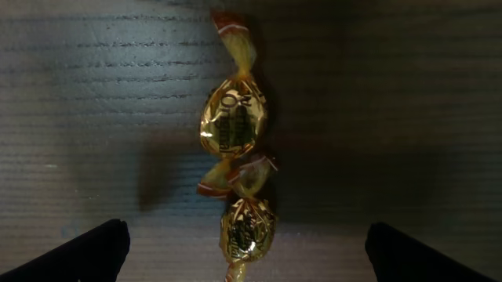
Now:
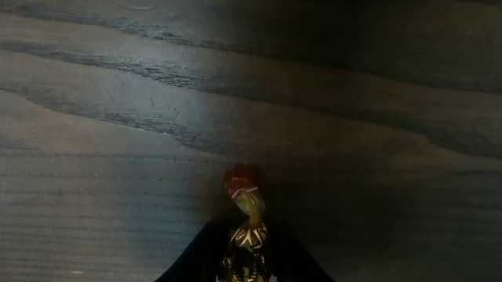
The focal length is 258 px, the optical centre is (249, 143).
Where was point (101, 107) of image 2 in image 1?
out of view
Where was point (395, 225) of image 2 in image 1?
[389, 87]
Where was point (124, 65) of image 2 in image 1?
out of view
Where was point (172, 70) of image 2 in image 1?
out of view
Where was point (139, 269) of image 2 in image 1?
[115, 157]
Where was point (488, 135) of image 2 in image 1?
out of view
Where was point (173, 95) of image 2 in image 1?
out of view
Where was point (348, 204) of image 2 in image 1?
[335, 62]
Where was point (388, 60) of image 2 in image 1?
out of view
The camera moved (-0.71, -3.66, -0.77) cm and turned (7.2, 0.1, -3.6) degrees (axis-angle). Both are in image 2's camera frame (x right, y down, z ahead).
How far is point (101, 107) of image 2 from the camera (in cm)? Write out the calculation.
Match in image 1: out of view, so can't triangulate
Depth by eye: about 8.7 cm
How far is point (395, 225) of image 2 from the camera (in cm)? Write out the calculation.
Match in image 1: (389, 87)
Lens distortion: small
With the camera's turn undone = (389, 87) rotated by (-7.2, -0.1, 3.6) degrees = (388, 129)
Shift in y = 129 - 225 = -96 px
Pixels from centre = 129 - 143 = -14 px
Depth = (focal length * move down - pixels from centre * move ahead) / shift = (258 * (-3.66) - (-14) * (-0.77)) / (-96) = (-944.28 - 10.78) / (-96) = -955.06 / (-96) = 9.9 cm
